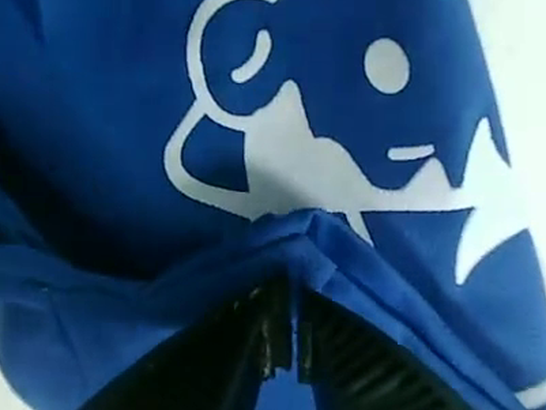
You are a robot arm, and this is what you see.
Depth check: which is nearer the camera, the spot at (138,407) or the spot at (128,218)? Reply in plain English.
The spot at (138,407) is nearer the lens.

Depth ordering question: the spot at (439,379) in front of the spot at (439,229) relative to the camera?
yes

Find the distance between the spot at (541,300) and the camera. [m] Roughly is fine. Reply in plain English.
The camera is 0.14 meters from the spot at (541,300).

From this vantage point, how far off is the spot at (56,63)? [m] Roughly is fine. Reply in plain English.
Around 0.12 meters.

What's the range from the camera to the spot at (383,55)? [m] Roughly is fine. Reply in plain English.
It's 0.13 meters away.

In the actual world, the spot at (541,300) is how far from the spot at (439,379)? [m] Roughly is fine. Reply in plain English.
0.06 meters

